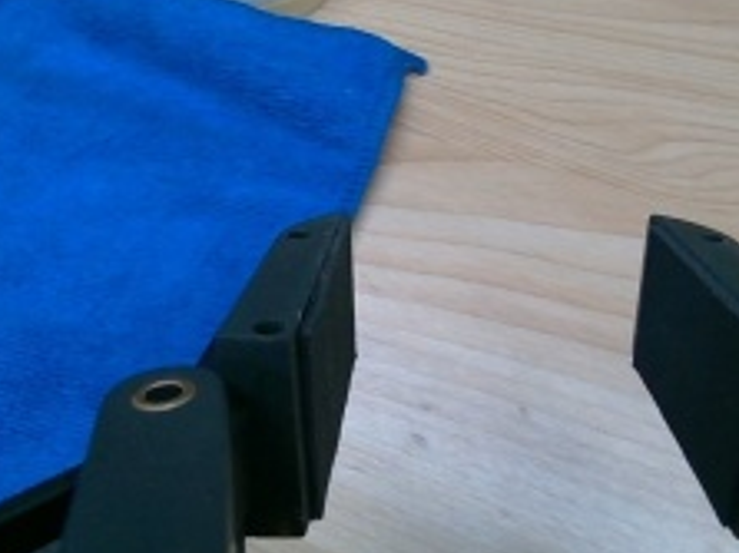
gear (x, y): not in view
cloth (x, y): <4, 183>
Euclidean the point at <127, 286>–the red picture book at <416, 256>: not in view
